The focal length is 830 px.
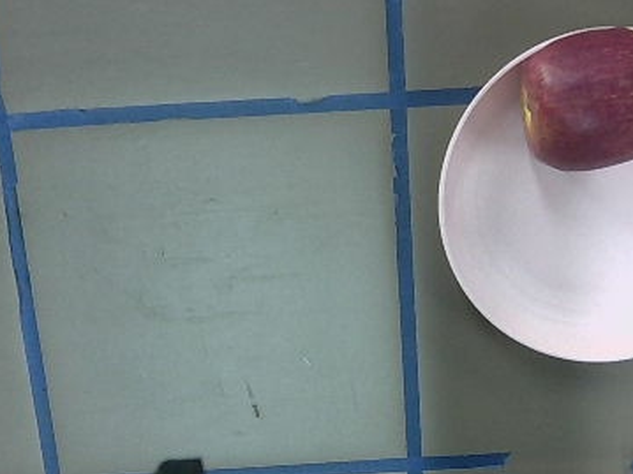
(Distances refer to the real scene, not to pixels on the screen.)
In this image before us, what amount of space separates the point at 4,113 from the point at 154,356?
170 mm

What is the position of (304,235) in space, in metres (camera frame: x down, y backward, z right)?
(-0.001, -0.510, -0.007)

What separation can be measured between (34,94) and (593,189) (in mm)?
337

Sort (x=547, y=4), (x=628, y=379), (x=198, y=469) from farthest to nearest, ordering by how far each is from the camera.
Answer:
(x=628, y=379) > (x=547, y=4) > (x=198, y=469)

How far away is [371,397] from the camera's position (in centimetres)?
52.6

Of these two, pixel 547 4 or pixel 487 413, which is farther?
pixel 487 413

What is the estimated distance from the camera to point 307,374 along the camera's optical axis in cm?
52.6

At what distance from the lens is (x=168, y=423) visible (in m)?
0.54

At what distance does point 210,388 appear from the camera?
0.53 meters

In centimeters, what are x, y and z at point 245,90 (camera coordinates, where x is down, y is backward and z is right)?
(-8.6, -49.7, -4.1)

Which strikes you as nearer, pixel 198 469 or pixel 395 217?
pixel 198 469

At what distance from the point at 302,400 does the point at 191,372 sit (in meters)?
0.07

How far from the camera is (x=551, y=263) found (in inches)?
19.51

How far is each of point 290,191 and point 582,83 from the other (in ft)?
0.60

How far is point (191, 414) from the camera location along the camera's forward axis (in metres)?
0.54

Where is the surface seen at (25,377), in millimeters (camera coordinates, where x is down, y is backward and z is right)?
(90, -539, -184)

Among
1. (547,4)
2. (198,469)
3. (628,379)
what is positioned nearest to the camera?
(198,469)

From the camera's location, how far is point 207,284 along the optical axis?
0.52m

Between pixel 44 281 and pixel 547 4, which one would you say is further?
pixel 44 281

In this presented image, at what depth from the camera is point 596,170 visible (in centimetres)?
48.5

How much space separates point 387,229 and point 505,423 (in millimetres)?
150

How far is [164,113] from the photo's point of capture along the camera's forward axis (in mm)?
503

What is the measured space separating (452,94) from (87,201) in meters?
0.23
